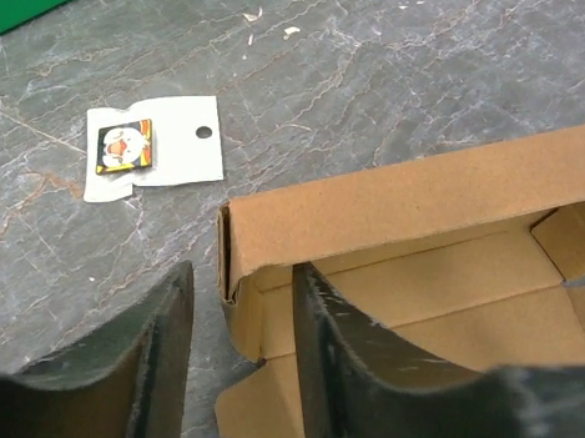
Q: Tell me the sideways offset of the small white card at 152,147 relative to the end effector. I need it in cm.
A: 4.2 centimetres to the left
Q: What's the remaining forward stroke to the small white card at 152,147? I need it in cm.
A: About 8.6 centimetres
